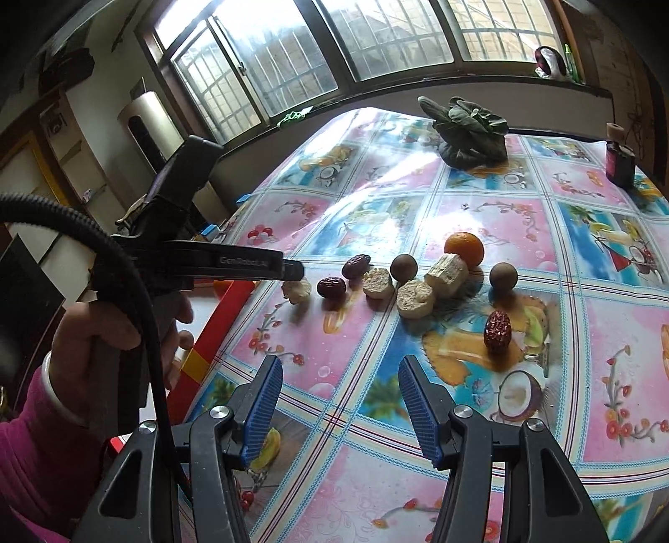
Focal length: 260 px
If the frame stays fixed, which way must the picture move to put the date in the centre, left or right?
(A) left
(B) right

A

Which way should the wrist camera pan, right or left, to push the date out of the image soonest?
(A) right
(B) left

B

